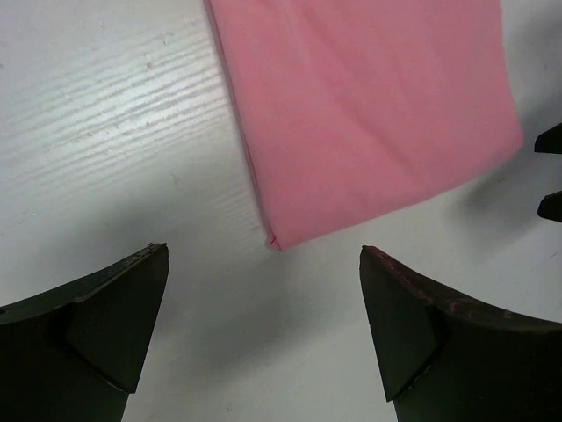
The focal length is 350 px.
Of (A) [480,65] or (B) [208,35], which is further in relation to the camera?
(A) [480,65]

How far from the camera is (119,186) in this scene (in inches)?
7.29

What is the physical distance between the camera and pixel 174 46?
0.598 feet

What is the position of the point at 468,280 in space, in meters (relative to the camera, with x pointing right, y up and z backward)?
(0.156, -0.053, -0.275)

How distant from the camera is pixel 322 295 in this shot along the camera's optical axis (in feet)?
0.77

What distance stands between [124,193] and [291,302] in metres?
0.12

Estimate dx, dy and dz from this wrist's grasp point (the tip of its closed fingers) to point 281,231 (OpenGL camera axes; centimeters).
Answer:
(1.0, 0.6, -6.8)

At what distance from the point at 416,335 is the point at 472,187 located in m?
0.21

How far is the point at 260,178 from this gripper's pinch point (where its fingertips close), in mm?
70

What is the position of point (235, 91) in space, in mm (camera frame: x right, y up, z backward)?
(-22, 69, -195)

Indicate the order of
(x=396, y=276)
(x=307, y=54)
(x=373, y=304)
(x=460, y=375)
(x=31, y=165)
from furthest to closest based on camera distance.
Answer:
(x=307, y=54)
(x=31, y=165)
(x=373, y=304)
(x=396, y=276)
(x=460, y=375)

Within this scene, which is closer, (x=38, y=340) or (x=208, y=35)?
(x=38, y=340)

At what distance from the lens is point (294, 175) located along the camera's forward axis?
0.21 m

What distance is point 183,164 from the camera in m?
0.19

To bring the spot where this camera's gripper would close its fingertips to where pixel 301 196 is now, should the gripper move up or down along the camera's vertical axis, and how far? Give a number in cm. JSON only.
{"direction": "up", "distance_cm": 2.8}

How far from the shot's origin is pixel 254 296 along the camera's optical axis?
0.722 feet

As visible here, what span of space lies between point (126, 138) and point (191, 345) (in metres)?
0.13

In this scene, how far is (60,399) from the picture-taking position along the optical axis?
0.258ft

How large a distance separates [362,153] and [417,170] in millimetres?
46

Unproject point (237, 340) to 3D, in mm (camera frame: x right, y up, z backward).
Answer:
(-24, -81, -221)

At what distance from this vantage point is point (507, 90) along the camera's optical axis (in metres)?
0.26

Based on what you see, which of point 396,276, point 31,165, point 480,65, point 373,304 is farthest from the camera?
point 480,65

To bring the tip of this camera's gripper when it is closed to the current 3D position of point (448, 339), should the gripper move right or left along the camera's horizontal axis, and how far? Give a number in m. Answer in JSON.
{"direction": "right", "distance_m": 0.042}

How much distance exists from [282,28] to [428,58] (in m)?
0.10

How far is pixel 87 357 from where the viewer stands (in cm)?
8.8

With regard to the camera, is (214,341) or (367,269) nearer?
(367,269)

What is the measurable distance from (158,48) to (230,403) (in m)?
0.22
